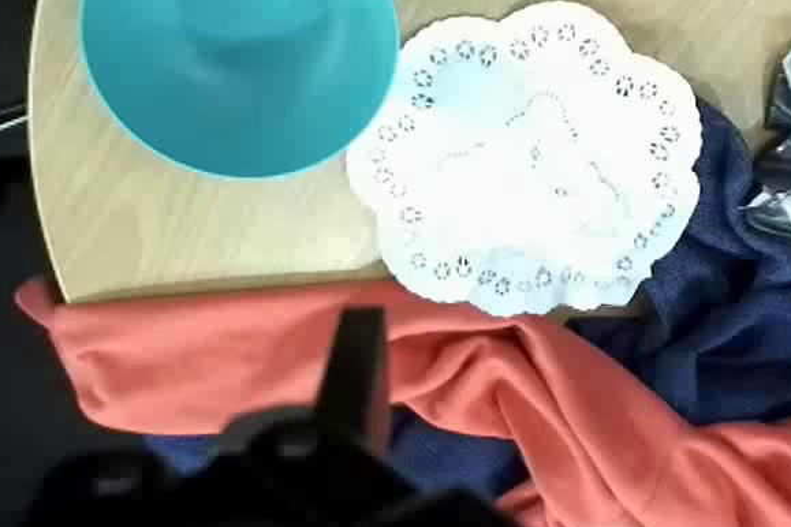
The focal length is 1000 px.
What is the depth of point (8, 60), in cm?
135.0
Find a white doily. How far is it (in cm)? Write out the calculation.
Pixel: (522, 156)
Edges: (348, 173), (699, 144)
Size in pixels = √((699 - 348)² + (173 - 144)²) = 352 px
Physical size ≈ 23.2 cm
Distance = focal length × physical size / size in pixels = 1000 × 23.2 / 352 = 65.9 cm
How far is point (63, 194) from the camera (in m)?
0.66
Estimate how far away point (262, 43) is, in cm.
61.0
